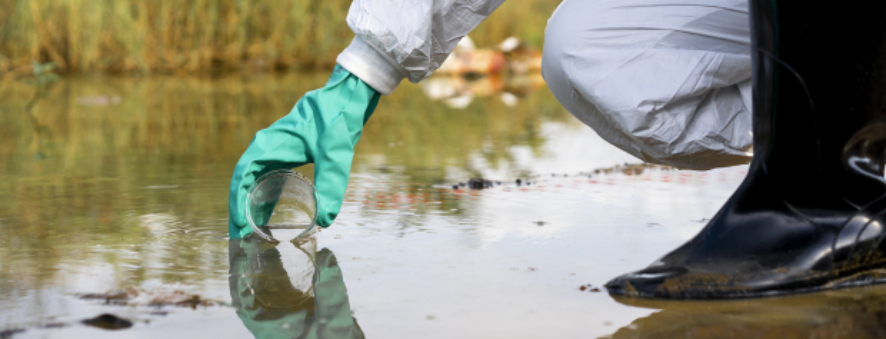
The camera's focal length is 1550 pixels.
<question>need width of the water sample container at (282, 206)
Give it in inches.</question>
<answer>My estimate is 2.8 in.</answer>
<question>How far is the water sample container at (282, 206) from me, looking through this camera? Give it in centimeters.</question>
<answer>That's 155.7 cm.</answer>
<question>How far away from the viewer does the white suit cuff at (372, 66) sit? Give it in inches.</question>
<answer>Estimated at 59.3 in.</answer>
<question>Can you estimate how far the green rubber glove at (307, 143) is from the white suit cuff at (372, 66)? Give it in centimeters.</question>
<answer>I'd say 9.9 cm.</answer>
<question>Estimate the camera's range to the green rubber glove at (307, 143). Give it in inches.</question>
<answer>The green rubber glove at (307, 143) sits about 59.7 in away.</answer>
